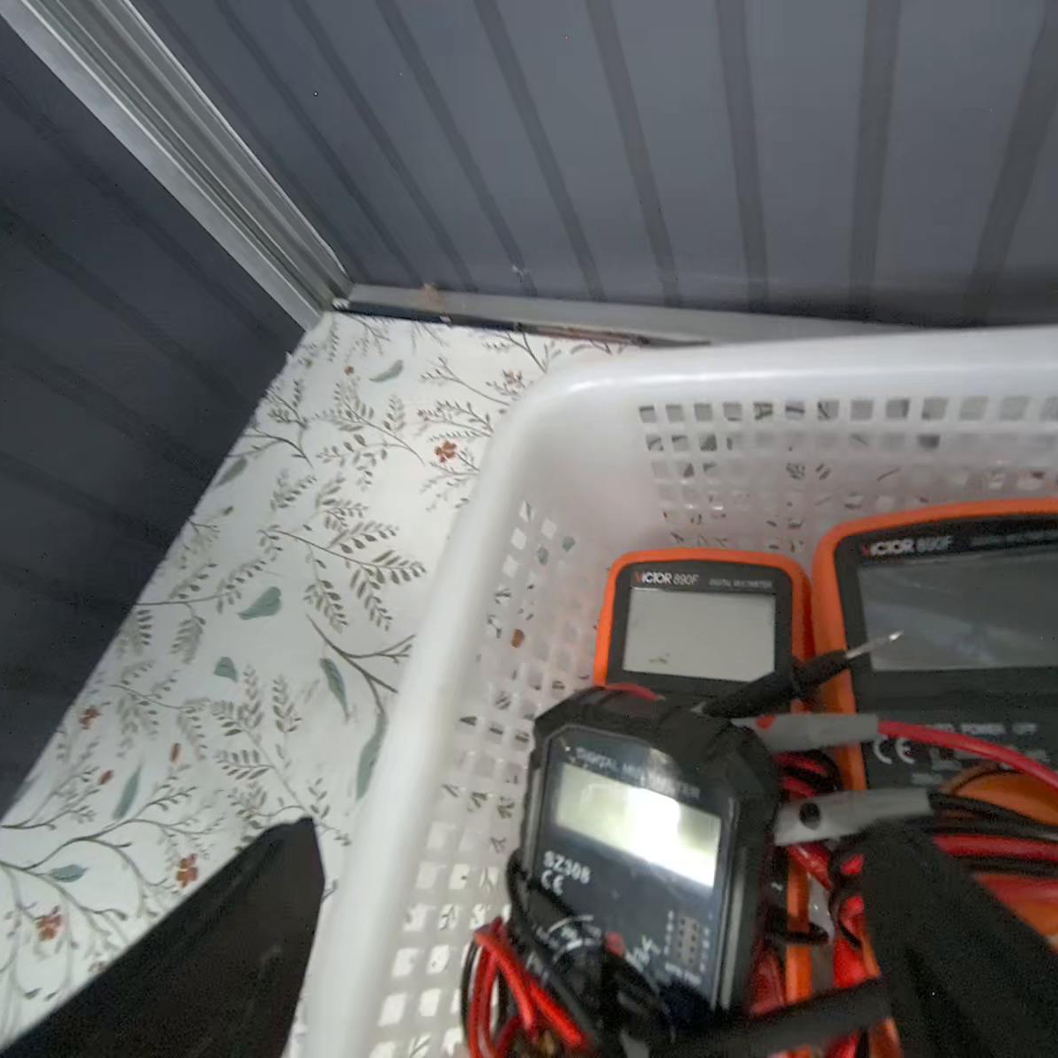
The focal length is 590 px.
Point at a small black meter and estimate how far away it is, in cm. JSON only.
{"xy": [654, 795], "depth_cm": 14.7}
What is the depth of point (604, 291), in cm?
38.8
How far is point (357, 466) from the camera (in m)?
0.384
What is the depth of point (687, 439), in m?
0.232
